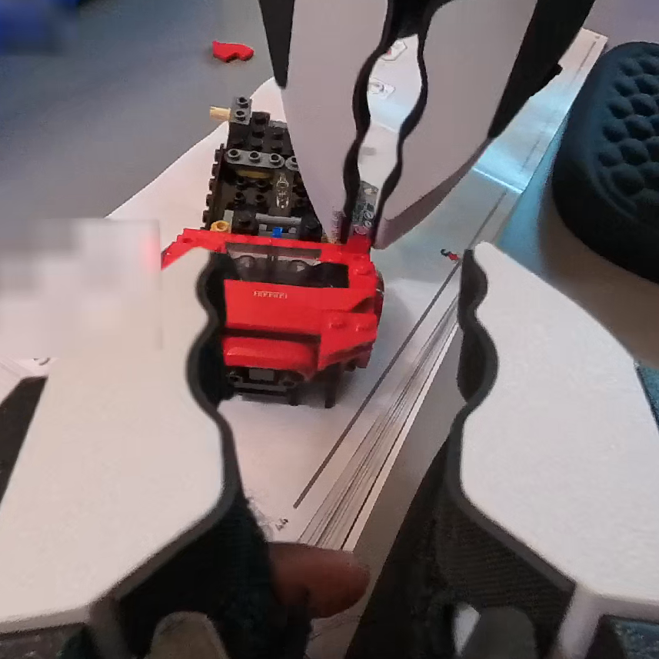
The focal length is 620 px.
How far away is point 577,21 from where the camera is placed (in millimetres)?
159

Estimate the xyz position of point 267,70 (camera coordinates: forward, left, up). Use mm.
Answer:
(305, 30, 132)

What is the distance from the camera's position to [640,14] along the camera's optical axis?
0.402m

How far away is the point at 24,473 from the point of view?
7.9cm

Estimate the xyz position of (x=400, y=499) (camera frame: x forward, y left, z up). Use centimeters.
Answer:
(18.7, -2.2, -4.9)

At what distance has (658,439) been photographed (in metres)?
0.080

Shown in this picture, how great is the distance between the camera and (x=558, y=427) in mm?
82

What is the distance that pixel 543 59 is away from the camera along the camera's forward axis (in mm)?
165

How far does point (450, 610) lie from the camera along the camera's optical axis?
159 mm

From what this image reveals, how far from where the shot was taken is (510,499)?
2.88 inches

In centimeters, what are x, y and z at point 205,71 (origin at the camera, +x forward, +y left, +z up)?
(29.7, 6.0, 12.8)

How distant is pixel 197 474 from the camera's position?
7.8 cm
